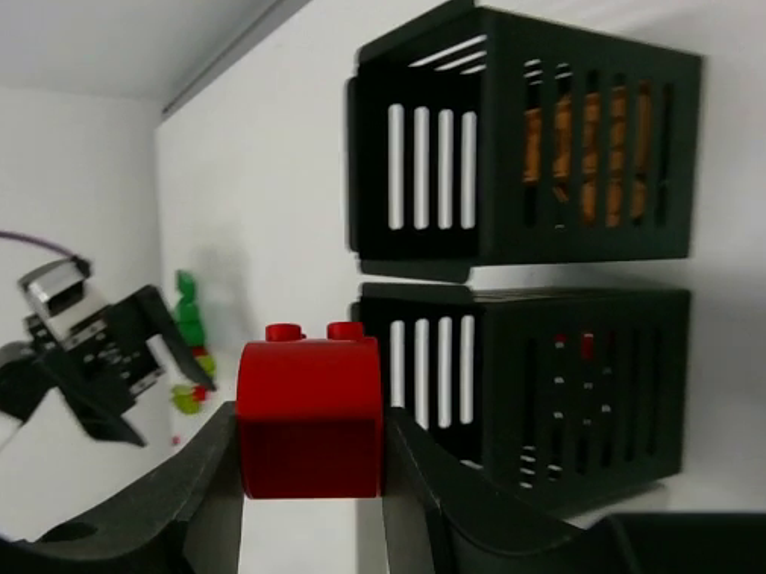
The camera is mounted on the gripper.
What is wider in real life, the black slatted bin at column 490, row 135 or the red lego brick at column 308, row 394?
black slatted bin
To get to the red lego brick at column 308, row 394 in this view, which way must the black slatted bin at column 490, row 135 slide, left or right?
left
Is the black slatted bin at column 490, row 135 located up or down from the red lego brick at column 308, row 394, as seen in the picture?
up
